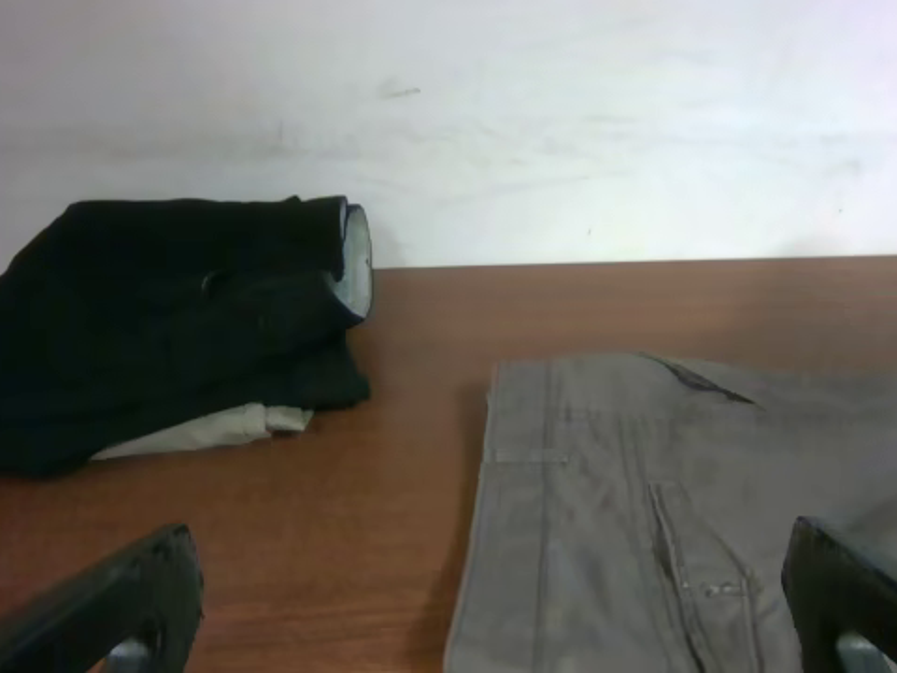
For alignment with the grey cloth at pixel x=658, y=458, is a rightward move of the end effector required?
yes
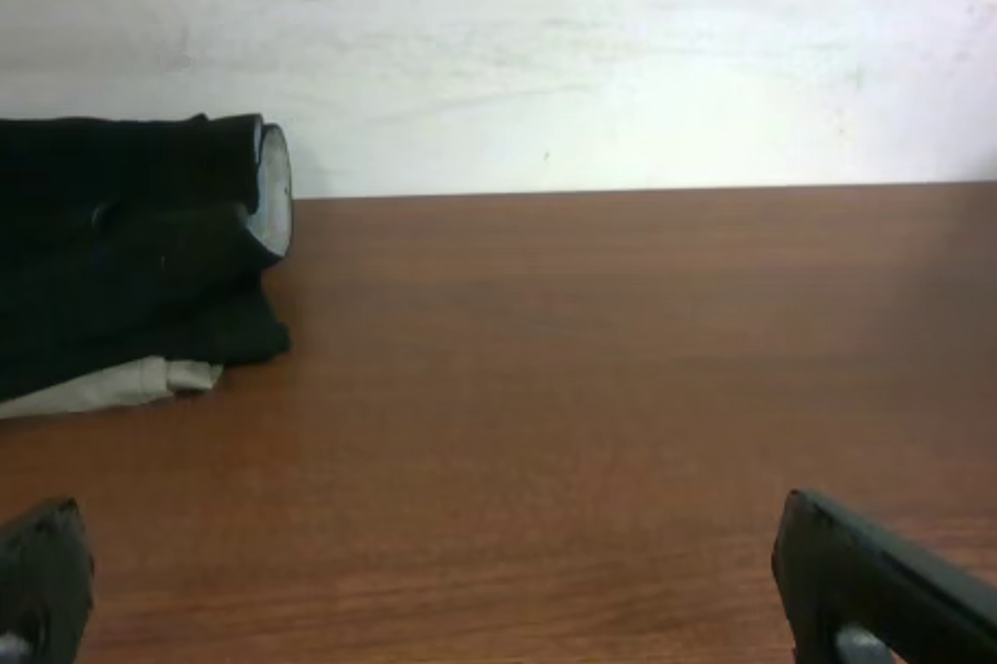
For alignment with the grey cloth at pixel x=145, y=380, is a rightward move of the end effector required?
no
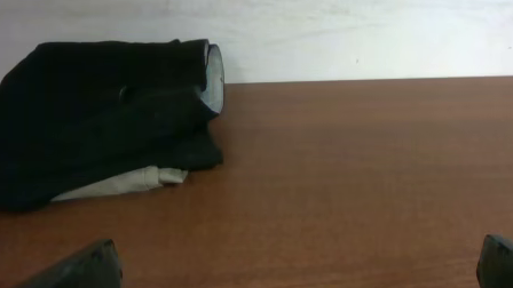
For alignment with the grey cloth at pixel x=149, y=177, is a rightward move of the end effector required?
no
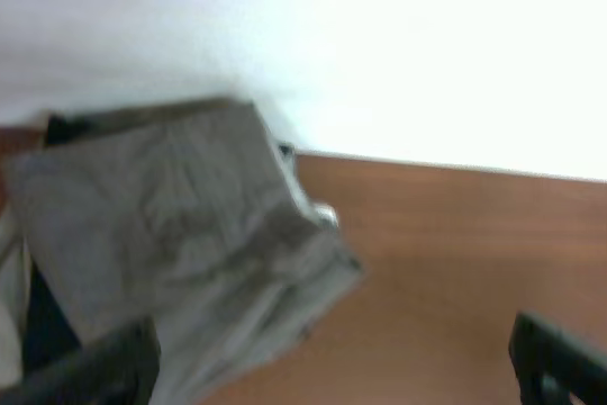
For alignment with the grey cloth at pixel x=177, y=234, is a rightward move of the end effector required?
no
